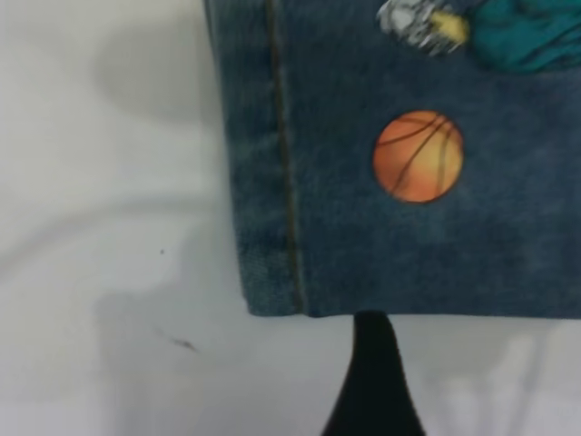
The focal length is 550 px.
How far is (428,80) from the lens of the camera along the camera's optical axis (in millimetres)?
176

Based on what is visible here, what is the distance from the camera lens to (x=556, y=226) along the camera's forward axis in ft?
0.617

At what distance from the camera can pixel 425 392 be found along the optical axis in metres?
0.193

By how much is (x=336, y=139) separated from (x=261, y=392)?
3.38 inches

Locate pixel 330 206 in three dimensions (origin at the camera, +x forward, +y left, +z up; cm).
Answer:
(16.8, -1.1, 0.5)

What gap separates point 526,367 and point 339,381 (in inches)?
2.66

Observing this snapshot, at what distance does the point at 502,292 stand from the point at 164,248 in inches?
4.39

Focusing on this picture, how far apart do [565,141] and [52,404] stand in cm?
18.4

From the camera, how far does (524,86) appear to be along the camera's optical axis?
0.181 m

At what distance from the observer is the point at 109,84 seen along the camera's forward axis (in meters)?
0.162

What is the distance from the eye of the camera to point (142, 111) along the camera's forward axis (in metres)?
0.164

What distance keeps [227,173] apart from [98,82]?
0.147 ft

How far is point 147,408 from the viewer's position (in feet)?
0.583

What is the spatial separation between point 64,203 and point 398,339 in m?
0.114

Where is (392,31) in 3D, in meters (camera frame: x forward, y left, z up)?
(0.172, -0.030, 0.059)

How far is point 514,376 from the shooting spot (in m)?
0.198

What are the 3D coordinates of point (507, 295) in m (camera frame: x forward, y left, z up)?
(0.188, -0.071, -0.024)

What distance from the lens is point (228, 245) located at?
0.572 ft
